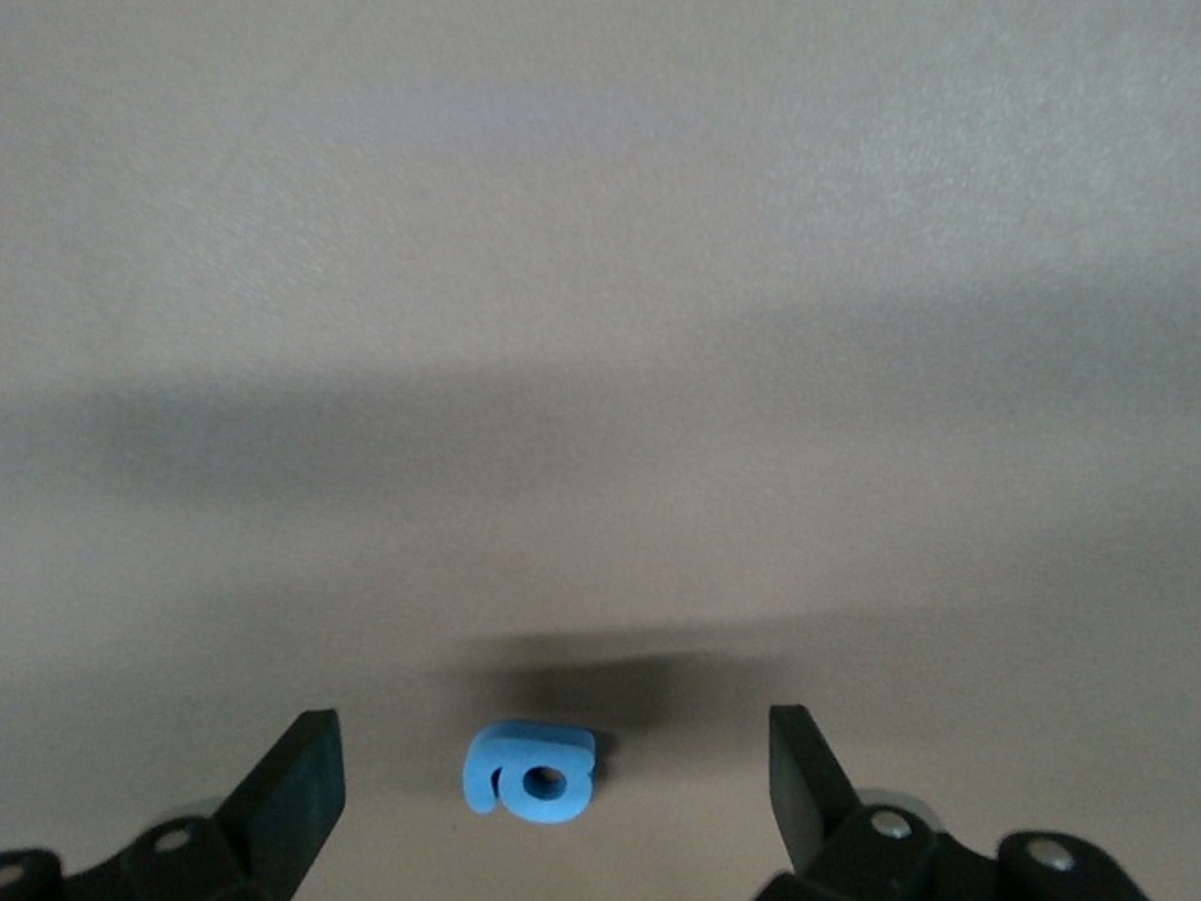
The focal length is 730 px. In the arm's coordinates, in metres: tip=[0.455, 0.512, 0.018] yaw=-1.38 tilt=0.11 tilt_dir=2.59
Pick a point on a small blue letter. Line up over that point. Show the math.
Small blue letter: pixel (535, 764)
Where the gripper would land: (567, 673)
Gap right in the image ≈ -0.007 m
Gap up in the image ≈ -0.021 m
Image right, in the arm's axes = (cos(yaw), sin(yaw)) = (cos(-1.38), sin(-1.38)) = (0.190, -0.982)
Image up, in the arm's axes = (-sin(yaw), cos(yaw)) = (0.982, 0.190)
Move = gap right × image right + gap up × image up = -0.007 × (0.190, -0.982) + (-0.021) × (0.982, 0.190) = (-0.022, 0.003) m
Target = tip + move = (0.455, 0.512) + (-0.022, 0.003) = (0.433, 0.515) m
Distance to move = √((-0.022)² + 0.003²) = 0.022 m
Lined up already (within 0.02 m)? 0.022 ≥ 0.02, so no
